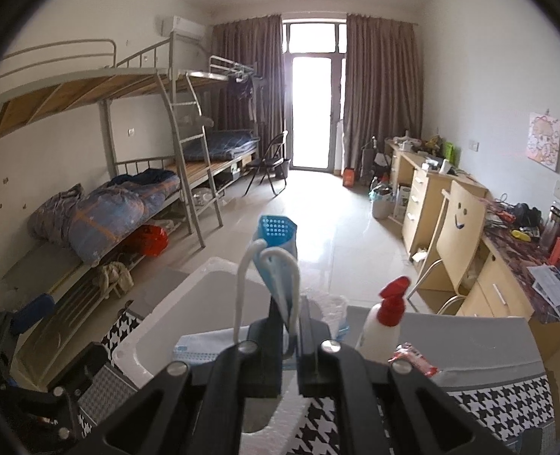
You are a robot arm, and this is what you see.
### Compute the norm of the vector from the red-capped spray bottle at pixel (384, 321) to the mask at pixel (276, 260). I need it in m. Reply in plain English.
It's about 0.17 m.

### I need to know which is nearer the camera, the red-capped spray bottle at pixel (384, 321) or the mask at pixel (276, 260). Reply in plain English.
The mask sits closer.

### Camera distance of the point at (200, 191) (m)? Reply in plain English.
Approximately 2.22 m.

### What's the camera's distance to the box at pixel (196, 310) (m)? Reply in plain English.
About 0.24 m.

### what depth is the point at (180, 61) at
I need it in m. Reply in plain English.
The camera is 2.49 m from the point at (180, 61).

